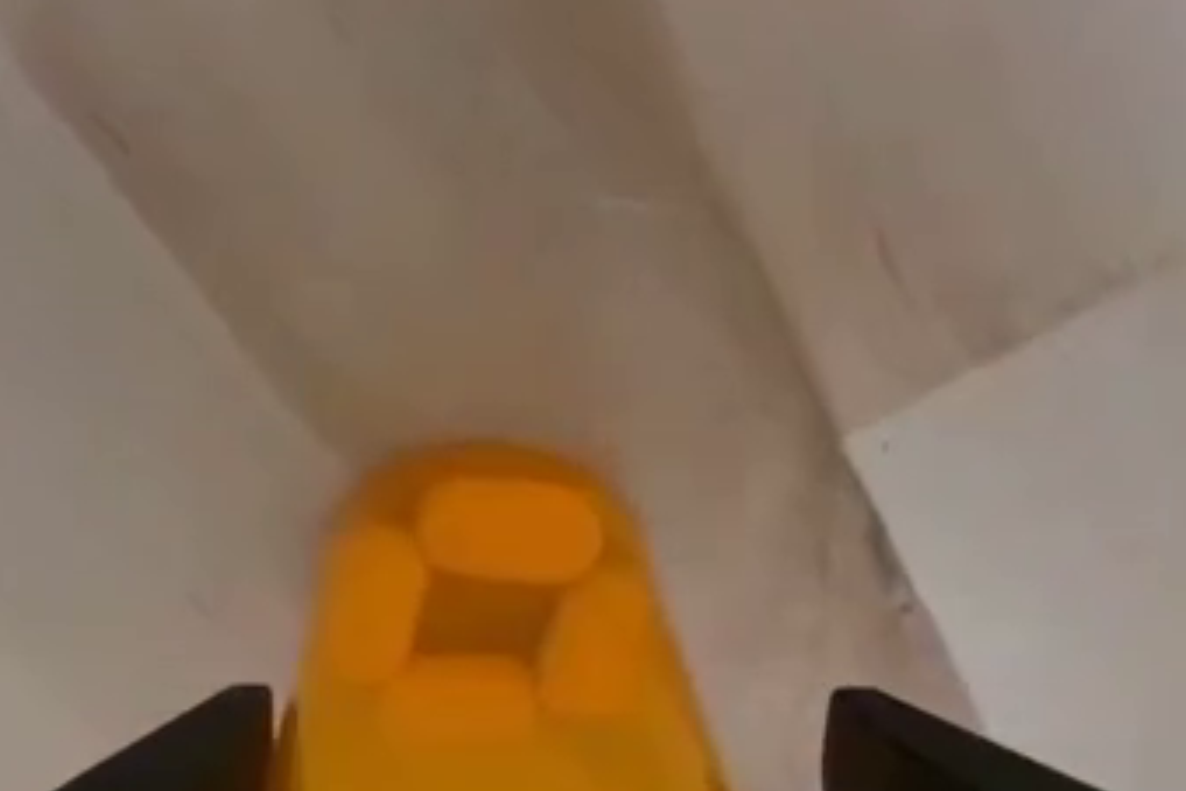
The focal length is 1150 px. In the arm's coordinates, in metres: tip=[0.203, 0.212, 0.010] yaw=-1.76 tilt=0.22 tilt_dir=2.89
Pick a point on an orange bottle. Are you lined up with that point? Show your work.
Orange bottle: at (484, 722)
Going straight down, the gripper lands at: (550, 569)
Offset right in the picture: about -0.008 m
Offset up in the picture: about 0.012 m (measured in the arm's xy plane; from this camera angle, the point appears below the landing spot)
Picture right, in the arm's axes = (cos(yaw), sin(yaw)) = (cos(-1.76), sin(-1.76)) = (-0.188, -0.982)
Picture up, in the arm's axes = (-sin(yaw), cos(yaw)) = (0.982, -0.188)
Move = offset right * picture right + offset up * picture up = -0.008 * (-0.188, -0.982) + 0.012 * (0.982, -0.188) = (0.013, 0.006) m
Goal = tip + move = (0.203, 0.212) + (0.013, 0.006) = (0.216, 0.218) m
Distance to move = sqrt(0.013^2 + 0.006^2) = 0.014 m
Lined up (within 0.02 m)? 0.014 < 0.02, so yes
